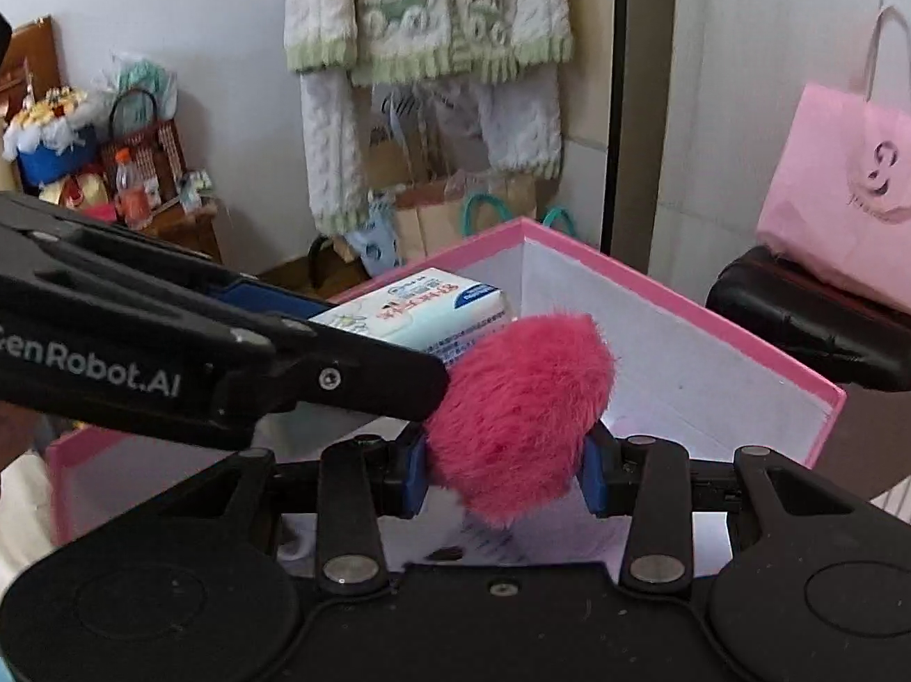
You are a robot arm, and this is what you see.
The z-distance from the camera to the pink fluffy pompom is eleven centimetres.
The pink fluffy pompom measures three centimetres across.
The longest measurement of the pink fluffy pompom is around five centimetres.
The z-distance from the camera to the pink tote bag is fifty-six centimetres.
